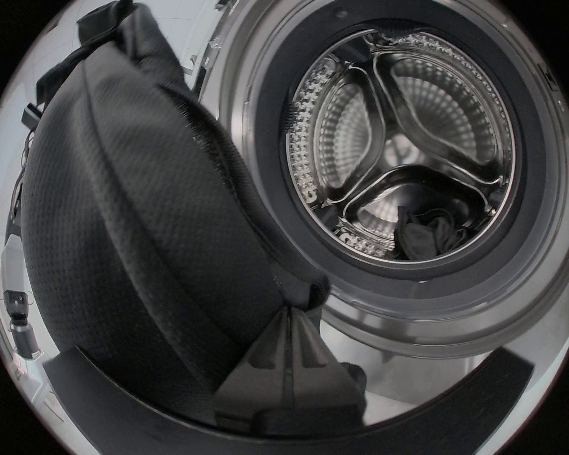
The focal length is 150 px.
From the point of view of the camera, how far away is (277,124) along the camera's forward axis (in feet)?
0.634

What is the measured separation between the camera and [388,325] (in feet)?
0.497

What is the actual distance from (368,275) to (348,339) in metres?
0.109

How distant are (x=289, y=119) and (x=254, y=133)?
6.0 centimetres

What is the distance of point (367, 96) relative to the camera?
0.889 feet

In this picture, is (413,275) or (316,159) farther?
(316,159)

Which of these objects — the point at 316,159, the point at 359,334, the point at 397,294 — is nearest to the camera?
the point at 397,294

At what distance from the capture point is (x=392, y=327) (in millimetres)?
147

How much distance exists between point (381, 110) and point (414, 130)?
8.7cm

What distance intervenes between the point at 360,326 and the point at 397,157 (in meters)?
0.345

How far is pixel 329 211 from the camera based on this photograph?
413mm

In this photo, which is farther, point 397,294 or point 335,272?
point 335,272

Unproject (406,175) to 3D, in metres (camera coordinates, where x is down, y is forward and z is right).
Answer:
(-0.118, 0.284, 0.277)

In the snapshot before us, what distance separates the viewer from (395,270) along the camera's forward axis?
0.175 meters

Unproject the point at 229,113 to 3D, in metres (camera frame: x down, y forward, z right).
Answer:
(-0.177, 0.198, -0.086)

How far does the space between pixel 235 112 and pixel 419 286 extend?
13.15 inches

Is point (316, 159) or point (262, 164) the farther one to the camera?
point (316, 159)

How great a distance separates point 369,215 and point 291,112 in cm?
34.9

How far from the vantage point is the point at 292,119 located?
0.196 meters

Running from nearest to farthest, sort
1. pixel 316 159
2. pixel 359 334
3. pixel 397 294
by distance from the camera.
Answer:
pixel 397 294 < pixel 359 334 < pixel 316 159

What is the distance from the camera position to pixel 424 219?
8.48 inches

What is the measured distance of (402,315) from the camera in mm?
121

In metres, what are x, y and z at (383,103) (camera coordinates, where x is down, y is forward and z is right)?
(-0.278, 0.250, 0.222)
